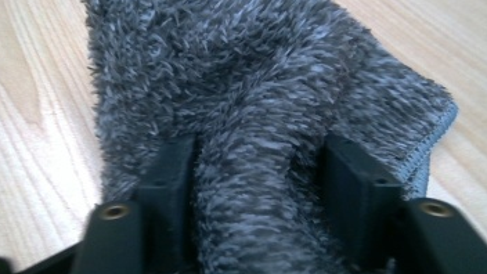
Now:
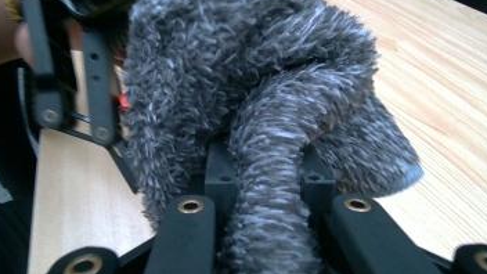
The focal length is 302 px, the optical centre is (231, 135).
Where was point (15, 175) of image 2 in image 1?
out of view
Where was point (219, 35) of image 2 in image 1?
moved
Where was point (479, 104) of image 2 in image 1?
out of view
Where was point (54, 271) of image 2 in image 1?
on the gripper
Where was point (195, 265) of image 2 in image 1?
on the gripper
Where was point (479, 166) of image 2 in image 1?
out of view
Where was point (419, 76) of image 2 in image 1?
out of view
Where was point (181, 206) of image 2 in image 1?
on the gripper
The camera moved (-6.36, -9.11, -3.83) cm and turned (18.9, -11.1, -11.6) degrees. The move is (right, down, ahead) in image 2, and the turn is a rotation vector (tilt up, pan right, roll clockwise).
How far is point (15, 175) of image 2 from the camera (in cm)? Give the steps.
In image 1: out of view, so can't triangulate
Estimated depth ≈ 48.3 cm
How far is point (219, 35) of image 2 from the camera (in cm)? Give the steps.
In image 1: it moved, so can't triangulate
Estimated depth ≈ 7.8 cm
